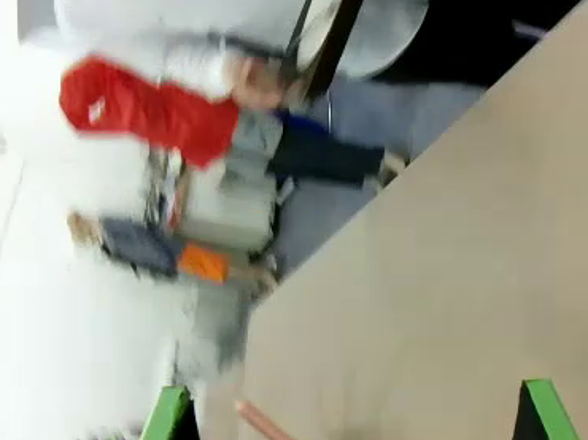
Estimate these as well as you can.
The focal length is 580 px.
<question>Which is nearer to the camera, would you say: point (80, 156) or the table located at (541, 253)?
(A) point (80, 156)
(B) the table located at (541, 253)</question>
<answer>B</answer>
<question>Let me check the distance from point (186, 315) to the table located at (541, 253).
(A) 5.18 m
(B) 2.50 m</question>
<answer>A</answer>
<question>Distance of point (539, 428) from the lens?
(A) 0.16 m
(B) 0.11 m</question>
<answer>B</answer>
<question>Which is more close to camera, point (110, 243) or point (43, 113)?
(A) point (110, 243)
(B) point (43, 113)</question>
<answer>A</answer>
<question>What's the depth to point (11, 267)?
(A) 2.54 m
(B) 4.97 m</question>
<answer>B</answer>
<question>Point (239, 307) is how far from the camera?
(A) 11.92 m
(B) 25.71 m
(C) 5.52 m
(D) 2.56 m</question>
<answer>C</answer>
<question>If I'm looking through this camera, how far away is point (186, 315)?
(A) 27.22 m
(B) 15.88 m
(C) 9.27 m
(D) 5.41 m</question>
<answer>D</answer>
